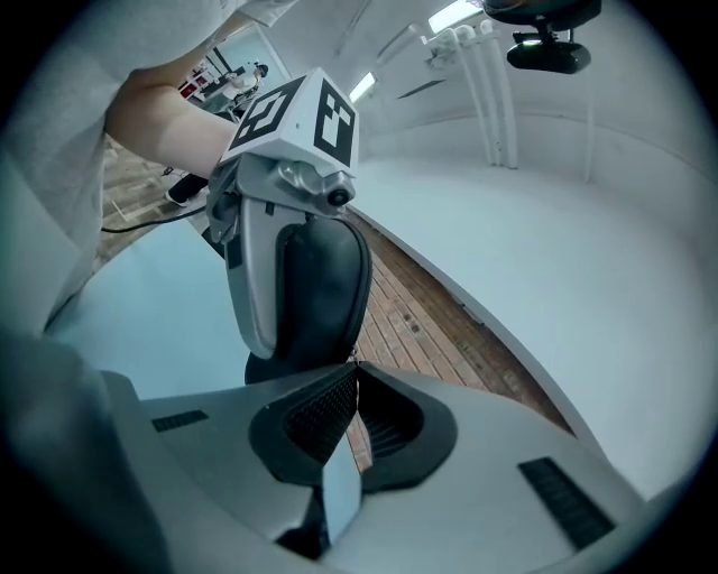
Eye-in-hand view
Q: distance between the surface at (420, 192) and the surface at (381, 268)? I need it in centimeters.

I'd say 71.4 cm.

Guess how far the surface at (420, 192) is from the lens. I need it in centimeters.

Roughly 117.0 cm.

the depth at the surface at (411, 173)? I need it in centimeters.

I'd say 149.2 cm.

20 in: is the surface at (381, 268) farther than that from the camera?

yes

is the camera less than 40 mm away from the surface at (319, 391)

no

